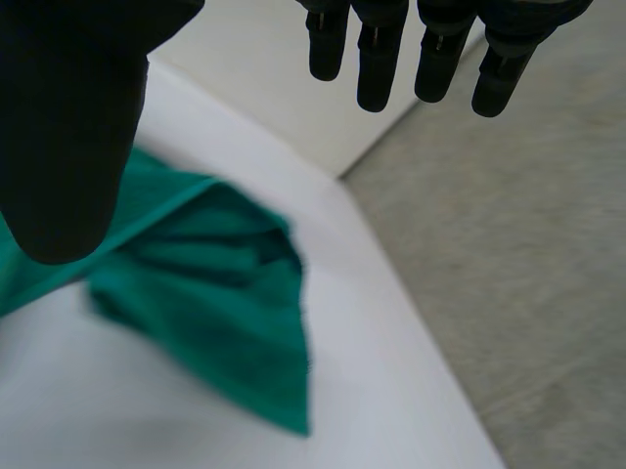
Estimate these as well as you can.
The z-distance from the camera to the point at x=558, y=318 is 0.525m.
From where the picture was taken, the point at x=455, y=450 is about 0.458m away.
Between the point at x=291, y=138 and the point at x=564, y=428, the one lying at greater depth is the point at x=291, y=138.
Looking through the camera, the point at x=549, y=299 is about 0.538m away.
